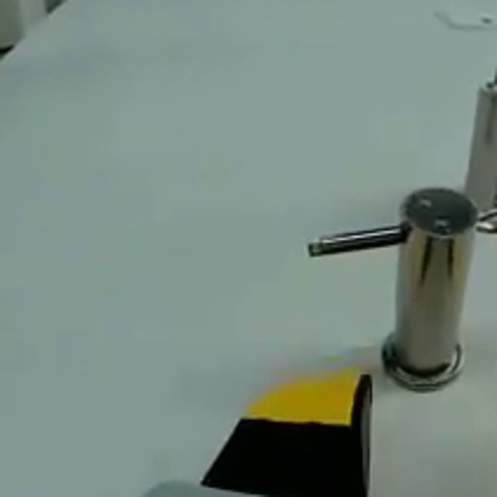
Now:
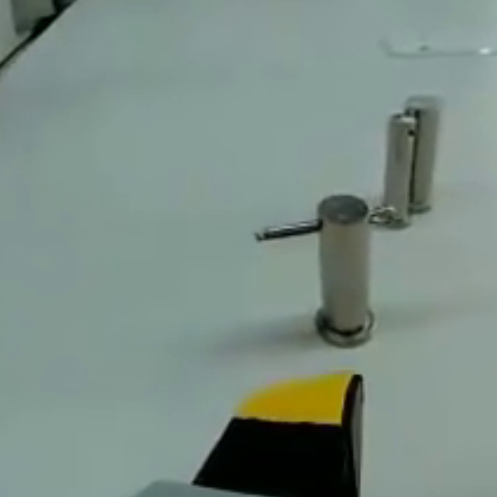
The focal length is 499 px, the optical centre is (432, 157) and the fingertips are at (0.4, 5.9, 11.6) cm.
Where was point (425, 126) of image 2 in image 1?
out of view
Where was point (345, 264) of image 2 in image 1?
[434, 287]
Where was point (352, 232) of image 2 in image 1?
[451, 242]
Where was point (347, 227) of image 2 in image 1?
[444, 236]
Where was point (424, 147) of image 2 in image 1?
out of view
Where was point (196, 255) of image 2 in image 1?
[221, 261]
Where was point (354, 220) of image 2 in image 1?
[456, 226]
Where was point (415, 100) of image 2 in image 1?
out of view
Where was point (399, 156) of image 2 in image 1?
[489, 136]
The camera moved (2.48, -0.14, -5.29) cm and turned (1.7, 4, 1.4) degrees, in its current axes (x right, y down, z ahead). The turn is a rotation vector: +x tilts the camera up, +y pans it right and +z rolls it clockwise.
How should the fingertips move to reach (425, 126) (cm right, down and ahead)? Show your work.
Same point in image 1: out of view, so can't triangulate
Depth ≈ 26.4 cm
Right of the camera = (x − centre x) × depth ÷ focal length = (425 − 432) × 26.4 ÷ 499 = -0.4 cm
Down from the camera = (y − centre y) × depth ÷ focal length = (126 − 157) × 26.4 ÷ 499 = -1.6 cm
Offset = (right, down, depth) − fingertips = (-0.4, -1.6, 26.4) − (0.4, 5.9, 11.6) = (-0.8, -7.5, 14.8) cm
Between the fingers? no
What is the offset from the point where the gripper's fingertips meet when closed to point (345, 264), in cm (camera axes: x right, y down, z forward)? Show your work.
Same point in image 1: (434, 287)
Lens distortion: small
With the camera's turn undone = (434, 287) rotated by (-1.7, -4, -1.4) degrees = (402, 304)
Parallax in x = 402 − 345 = 57 px
Pixels from centre = 402 − 432 = -30 px
Depth = (focal length × move right − pixels from centre × move ahead) ÷ parallax = (499 × 2.48 − (-30) × (-5.29)) ÷ 57 = (1237.52 − 158.7) ÷ 57 = 1078.82 ÷ 57 = 18.9 cm
Right of the camera ≈ -3.4 cm
Down from the camera ≈ 4.2 cm
Offset = (right, down, depth) − fingertips = (-3.4, 4.2, 18.9) − (0.4, 5.9, 11.6) = (-3.8, -1.7, 7.3) cm
Between the fingers? no
